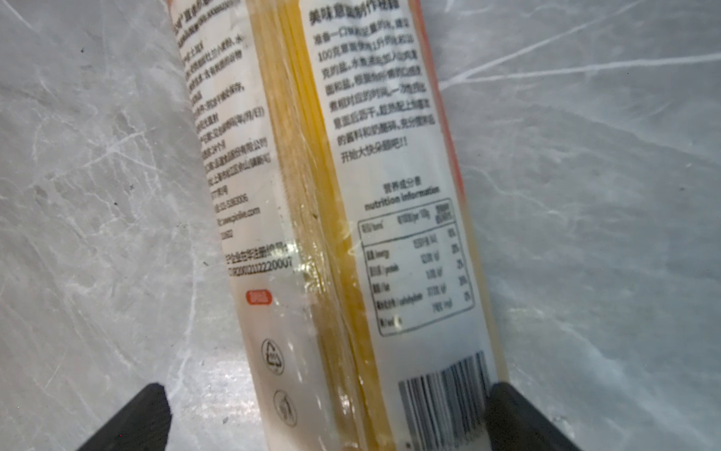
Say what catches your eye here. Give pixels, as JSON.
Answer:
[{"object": "clear pack", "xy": [331, 162]}]

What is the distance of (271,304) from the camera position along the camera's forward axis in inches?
4.06

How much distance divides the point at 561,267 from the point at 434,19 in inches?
3.58

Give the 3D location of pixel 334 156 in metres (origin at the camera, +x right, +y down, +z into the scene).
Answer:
(-0.008, -0.018, 0.095)

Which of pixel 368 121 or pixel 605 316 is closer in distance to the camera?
pixel 368 121

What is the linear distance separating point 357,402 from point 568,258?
8.2 centimetres

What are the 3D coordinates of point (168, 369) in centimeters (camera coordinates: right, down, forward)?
(-8.0, 5.5, 14.0)

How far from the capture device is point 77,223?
0.14 meters

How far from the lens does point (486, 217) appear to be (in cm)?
12.3

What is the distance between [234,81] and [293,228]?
4.6 cm

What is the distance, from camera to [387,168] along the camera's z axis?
0.309 ft

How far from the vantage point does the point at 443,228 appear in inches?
3.88

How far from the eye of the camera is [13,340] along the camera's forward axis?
0.15m

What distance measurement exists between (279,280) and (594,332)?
0.10 m

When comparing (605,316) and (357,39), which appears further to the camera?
(605,316)

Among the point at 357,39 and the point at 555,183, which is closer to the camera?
the point at 357,39

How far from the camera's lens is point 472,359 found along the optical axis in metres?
0.10

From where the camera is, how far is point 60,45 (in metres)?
0.14
